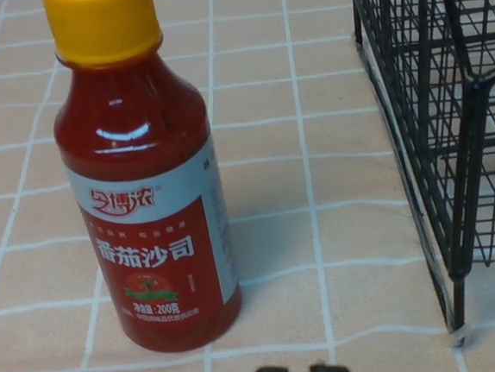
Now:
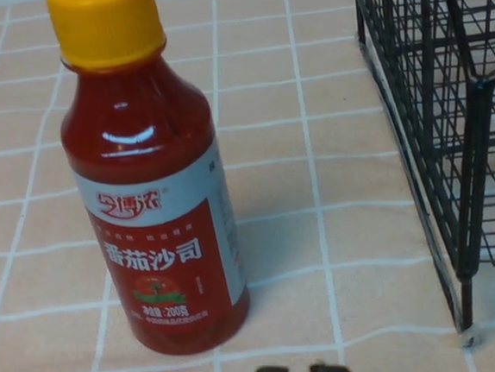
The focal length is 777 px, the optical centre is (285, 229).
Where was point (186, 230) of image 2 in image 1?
[179, 228]
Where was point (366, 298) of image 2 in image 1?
[357, 297]
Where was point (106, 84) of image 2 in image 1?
[101, 80]
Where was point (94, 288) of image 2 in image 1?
[85, 284]
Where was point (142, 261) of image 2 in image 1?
[134, 259]
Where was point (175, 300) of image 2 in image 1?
[166, 298]
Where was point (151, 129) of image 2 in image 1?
[146, 125]
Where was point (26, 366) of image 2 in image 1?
[15, 362]
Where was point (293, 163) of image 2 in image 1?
[287, 162]
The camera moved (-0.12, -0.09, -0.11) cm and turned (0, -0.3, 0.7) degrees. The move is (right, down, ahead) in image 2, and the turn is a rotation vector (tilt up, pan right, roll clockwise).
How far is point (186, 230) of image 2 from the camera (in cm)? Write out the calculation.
In image 1: (179, 228)
Lens distortion: small
Without the rotation = (179, 228) rotated by (0, 0.3, -0.7) degrees = (183, 229)
Parallax in x = 183 - 186 = -3 px, too small to triangulate
Depth ≈ 26.8 cm
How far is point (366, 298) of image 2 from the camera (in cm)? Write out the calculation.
In image 1: (357, 297)
Lens distortion: small
Without the rotation = (357, 297) rotated by (0, 0.3, -0.7) degrees = (362, 296)
Parallax in x = 362 - 366 = -4 px, too small to triangulate
Depth ≈ 31.8 cm
